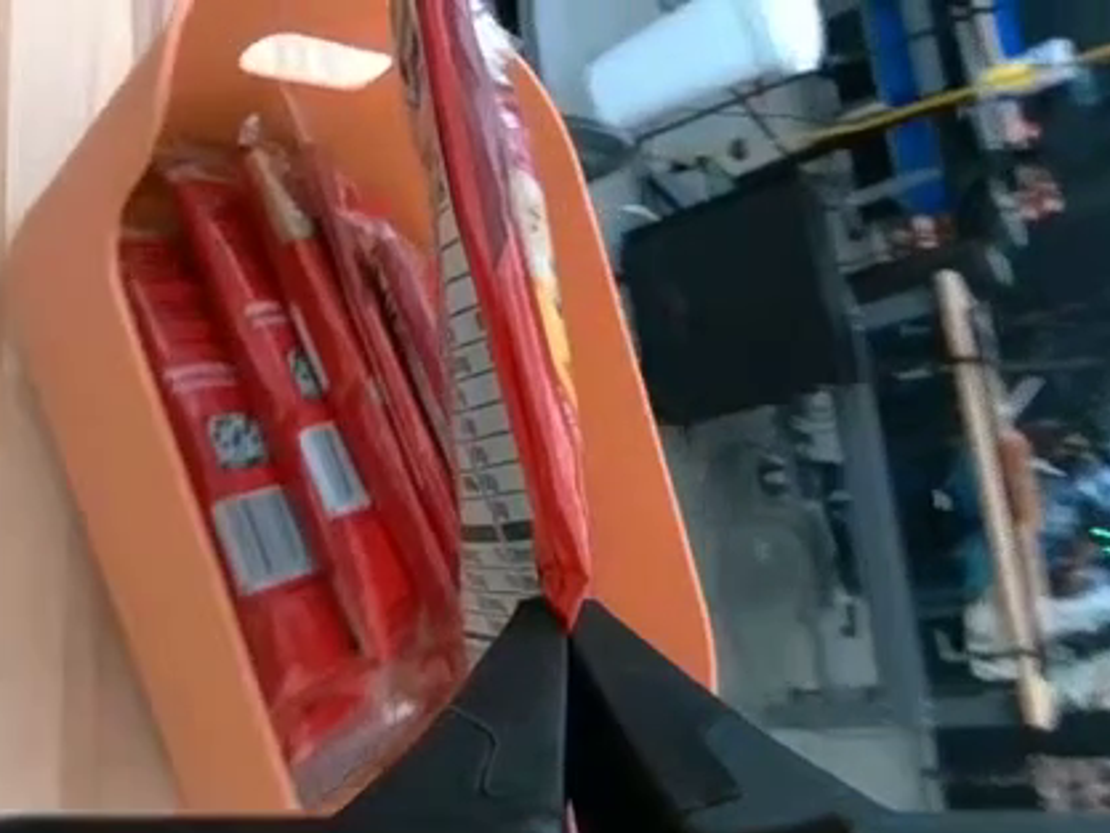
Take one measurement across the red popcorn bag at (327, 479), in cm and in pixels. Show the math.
Physical span ≈ 16.3 cm
Edge pixels: (195, 161), (399, 653)
Span in pixels = √((399 − 195)² + (653 − 161)²) = 533 px
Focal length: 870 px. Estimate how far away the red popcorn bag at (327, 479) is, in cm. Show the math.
Depth = focal length × physical span / span in pixels = 870 × 16.3 / 533 = 26.6 cm
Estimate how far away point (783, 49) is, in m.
2.26
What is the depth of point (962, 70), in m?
2.52
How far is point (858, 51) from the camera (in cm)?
283.5
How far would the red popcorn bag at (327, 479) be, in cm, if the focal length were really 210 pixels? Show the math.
Depth = focal length × physical span / span in pixels = 210 × 16.3 / 533 = 6.4 cm
